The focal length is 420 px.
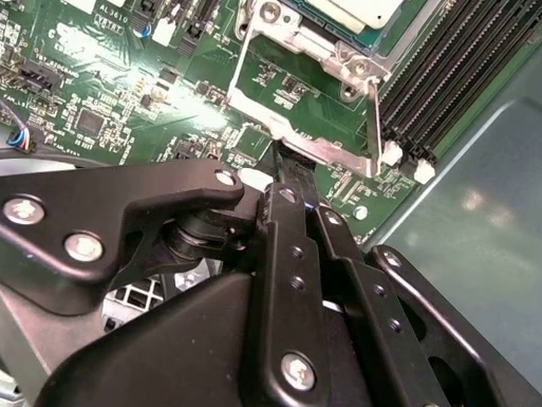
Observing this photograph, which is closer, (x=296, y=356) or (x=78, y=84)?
(x=296, y=356)

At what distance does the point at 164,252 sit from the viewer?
0.357ft

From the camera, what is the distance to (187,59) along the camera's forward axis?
0.603 feet

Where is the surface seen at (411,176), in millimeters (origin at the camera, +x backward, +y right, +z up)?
(-224, 74, 15)

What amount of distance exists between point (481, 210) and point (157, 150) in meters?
0.153

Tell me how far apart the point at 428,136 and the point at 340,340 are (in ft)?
0.488

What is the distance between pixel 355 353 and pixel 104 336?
0.159ft

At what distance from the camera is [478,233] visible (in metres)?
0.182

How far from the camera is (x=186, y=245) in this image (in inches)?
4.33

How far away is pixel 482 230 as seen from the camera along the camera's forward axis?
18.1 centimetres

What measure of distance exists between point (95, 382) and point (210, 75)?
15.7 cm

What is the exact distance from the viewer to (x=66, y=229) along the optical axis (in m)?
0.070

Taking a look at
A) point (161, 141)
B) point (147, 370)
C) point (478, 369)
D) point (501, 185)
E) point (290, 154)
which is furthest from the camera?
point (161, 141)

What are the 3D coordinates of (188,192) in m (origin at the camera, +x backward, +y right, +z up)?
(-0.101, -0.020, 0.003)

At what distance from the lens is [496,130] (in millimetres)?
196

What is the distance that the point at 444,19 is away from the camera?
180 mm

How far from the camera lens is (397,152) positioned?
0.640 feet

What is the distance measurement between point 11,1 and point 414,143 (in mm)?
189

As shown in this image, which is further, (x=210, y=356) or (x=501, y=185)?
(x=501, y=185)

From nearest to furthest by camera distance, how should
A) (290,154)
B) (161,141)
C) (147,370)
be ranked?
(147,370) → (290,154) → (161,141)

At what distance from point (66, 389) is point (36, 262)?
0.82 inches

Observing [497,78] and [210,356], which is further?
[497,78]

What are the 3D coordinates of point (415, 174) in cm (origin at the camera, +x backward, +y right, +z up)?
(-20.4, 7.0, 1.4)
